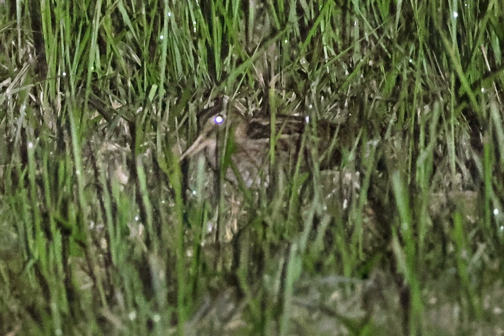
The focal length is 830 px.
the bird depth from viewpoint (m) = 0.911
